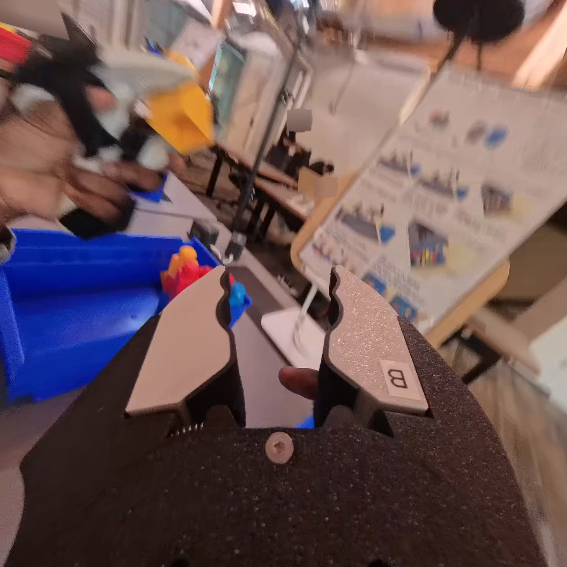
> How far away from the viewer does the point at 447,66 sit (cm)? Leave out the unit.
43.0
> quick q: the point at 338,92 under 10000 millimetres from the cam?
yes
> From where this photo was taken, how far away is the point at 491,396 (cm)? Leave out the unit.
245.3
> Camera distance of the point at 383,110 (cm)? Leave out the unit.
433.9
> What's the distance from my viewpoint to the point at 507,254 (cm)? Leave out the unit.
34.7
